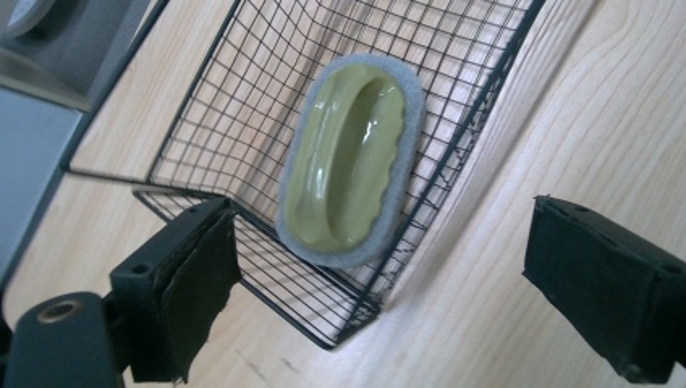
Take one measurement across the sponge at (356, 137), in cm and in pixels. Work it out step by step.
Physical size ≈ 13.4 cm
Endpoints: (321, 263), (379, 56)
Size in pixels = √((379 − 321)² + (263 − 56)²) = 215 px
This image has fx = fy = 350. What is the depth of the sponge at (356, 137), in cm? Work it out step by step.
Distance from the camera = focal length × physical size ÷ size in pixels = 350 × 13.4 ÷ 215 = 21.8 cm
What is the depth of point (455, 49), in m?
0.223
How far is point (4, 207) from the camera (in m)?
1.206
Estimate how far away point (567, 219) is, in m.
0.081
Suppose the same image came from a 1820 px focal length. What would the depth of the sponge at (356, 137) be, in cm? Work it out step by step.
Distance from the camera = focal length × physical size ÷ size in pixels = 1820 × 13.4 ÷ 215 = 113.4 cm
